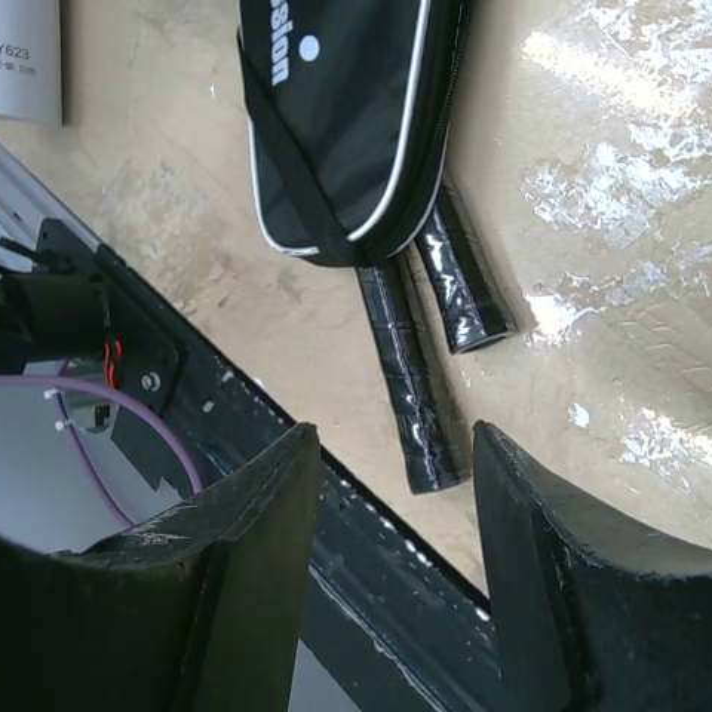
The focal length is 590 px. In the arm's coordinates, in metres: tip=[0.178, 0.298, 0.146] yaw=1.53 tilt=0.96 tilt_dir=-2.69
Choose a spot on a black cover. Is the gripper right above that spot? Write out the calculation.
Black cover: pixel (349, 80)
Spot straight below the gripper: (566, 387)
Error right in the image ≈ -0.081 m
Error up in the image ≈ 0.135 m
Image right, in the arm's axes = (cos(yaw), sin(yaw)) = (cos(1.53), sin(1.53)) = (0.041, 0.999)
Image up, in the arm's axes = (-sin(yaw), cos(yaw)) = (-0.999, 0.041)
Move = error right · image right + error up · image up = -0.081 · (0.041, 0.999) + 0.135 · (-0.999, 0.041) = (-0.138, -0.075) m
New position = tip + move = (0.178, 0.298) + (-0.138, -0.075) = (0.040, 0.223) m
Distance to move = √((-0.138)² + (-0.075)²) = 0.157 m
Lined up (within 0.02 m)? 0.157 ≥ 0.02, so no
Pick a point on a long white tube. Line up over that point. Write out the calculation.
Long white tube: pixel (6, 40)
Spot straight below the gripper: (566, 387)
Error right in the image ≈ -0.377 m
Error up in the image ≈ 0.226 m
Image right, in the arm's axes = (cos(yaw), sin(yaw)) = (cos(1.53), sin(1.53)) = (0.041, 0.999)
Image up, in the arm's axes = (-sin(yaw), cos(yaw)) = (-0.999, 0.041)
Move = error right · image right + error up · image up = -0.377 · (0.041, 0.999) + 0.226 · (-0.999, 0.041) = (-0.241, -0.367) m
New position = tip + move = (0.178, 0.298) + (-0.241, -0.367) = (-0.063, -0.069) m
Distance to move = √((-0.241)² + (-0.367)²) = 0.439 m
Lined up to begin with (within 0.02 m)? 0.439 ≥ 0.02, so no
